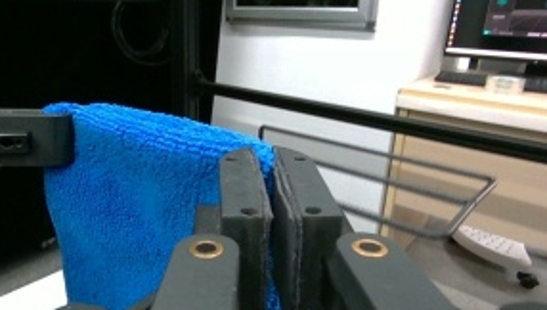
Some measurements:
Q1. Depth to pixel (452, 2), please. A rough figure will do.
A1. About 1.64 m.

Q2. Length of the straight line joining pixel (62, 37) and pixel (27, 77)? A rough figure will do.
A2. About 0.17 m.

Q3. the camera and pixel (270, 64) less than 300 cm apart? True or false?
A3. True.

